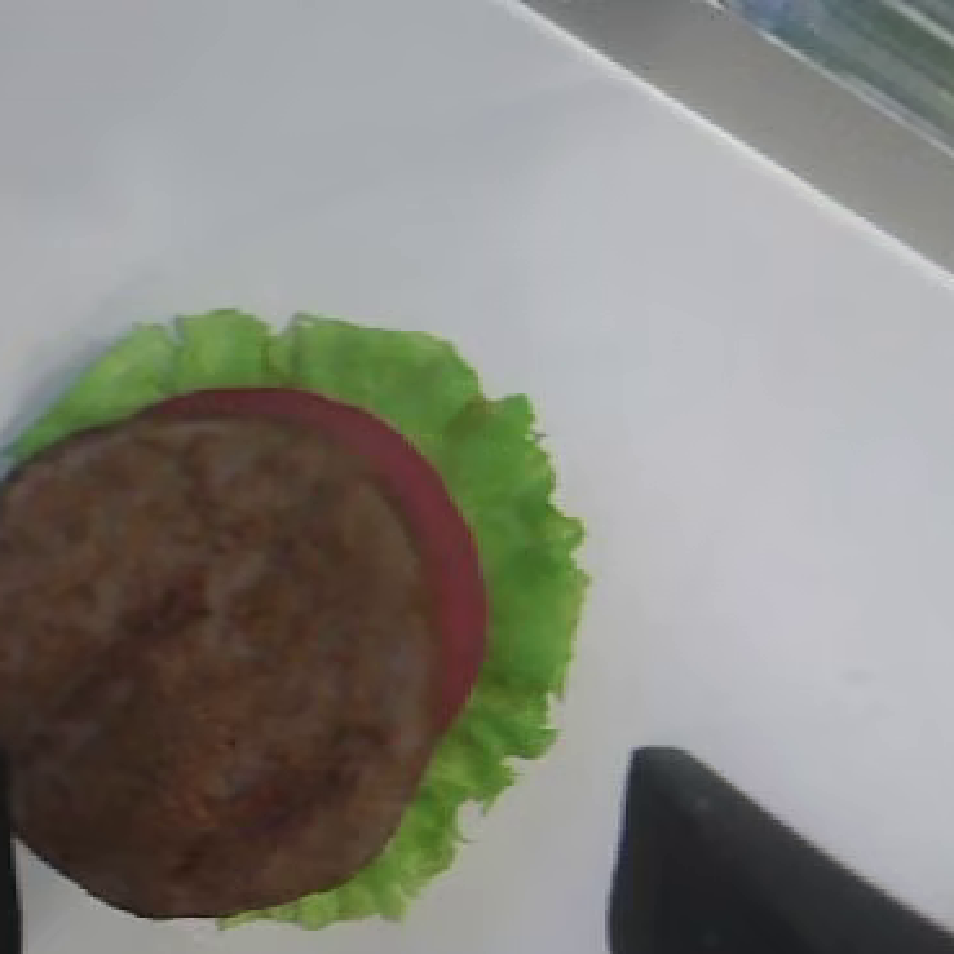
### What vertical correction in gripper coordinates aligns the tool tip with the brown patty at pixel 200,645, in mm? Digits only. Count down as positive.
25

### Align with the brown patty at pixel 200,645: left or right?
left

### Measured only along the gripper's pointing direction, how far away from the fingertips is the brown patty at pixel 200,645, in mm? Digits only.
101

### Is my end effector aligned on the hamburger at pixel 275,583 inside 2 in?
yes

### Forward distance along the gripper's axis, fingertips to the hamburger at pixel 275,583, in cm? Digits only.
10.4

